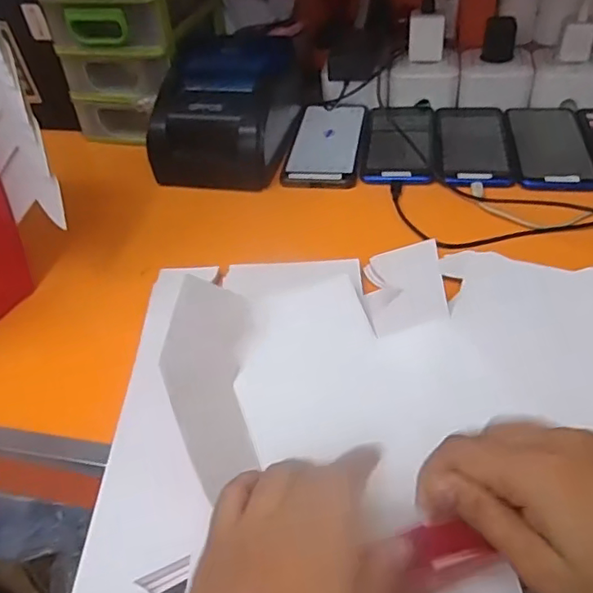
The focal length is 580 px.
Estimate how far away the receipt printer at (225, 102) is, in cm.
64.1
